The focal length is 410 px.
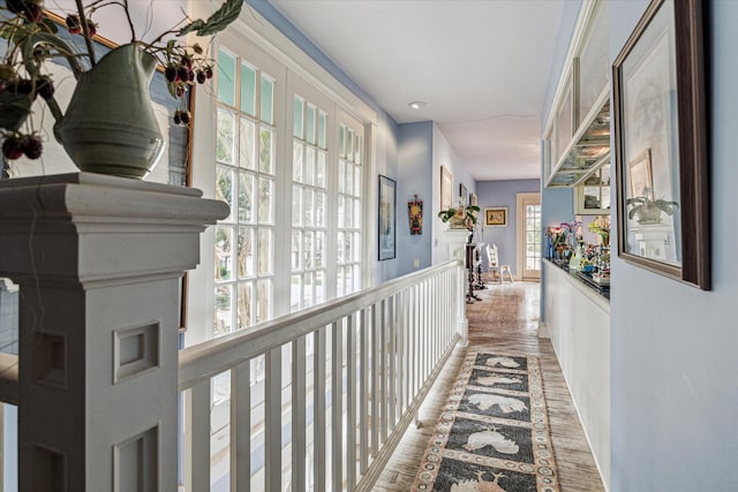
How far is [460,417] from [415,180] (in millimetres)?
2943

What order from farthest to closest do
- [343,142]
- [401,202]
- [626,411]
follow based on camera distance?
[401,202] → [343,142] → [626,411]

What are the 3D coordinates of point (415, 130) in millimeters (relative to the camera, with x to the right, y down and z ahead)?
(546, -1348, 4777)

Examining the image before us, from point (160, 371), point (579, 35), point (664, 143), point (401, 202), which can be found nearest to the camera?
point (160, 371)

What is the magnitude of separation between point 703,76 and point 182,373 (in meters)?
0.99

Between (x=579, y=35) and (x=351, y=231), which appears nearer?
(x=579, y=35)

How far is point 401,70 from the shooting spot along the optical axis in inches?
133

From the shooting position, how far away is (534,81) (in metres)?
3.55

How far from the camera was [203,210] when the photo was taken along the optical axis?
22.1 inches

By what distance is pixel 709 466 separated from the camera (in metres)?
0.71

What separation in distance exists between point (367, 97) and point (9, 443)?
351 cm

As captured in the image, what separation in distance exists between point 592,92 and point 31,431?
2.25 metres

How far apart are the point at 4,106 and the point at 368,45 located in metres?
2.84

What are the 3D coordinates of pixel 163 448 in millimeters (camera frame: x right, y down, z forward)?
(-280, 276, 556)

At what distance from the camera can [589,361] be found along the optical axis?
6.56 feet

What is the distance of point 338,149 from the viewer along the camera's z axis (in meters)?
3.47

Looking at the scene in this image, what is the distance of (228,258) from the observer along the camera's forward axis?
7.16 ft

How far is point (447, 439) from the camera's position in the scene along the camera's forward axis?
213cm

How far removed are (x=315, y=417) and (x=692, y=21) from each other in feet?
3.95

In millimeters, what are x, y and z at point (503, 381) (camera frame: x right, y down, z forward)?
(964, 977, 2934)

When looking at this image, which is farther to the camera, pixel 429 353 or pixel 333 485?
pixel 429 353

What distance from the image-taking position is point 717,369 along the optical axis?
681 mm

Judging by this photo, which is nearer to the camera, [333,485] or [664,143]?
[664,143]
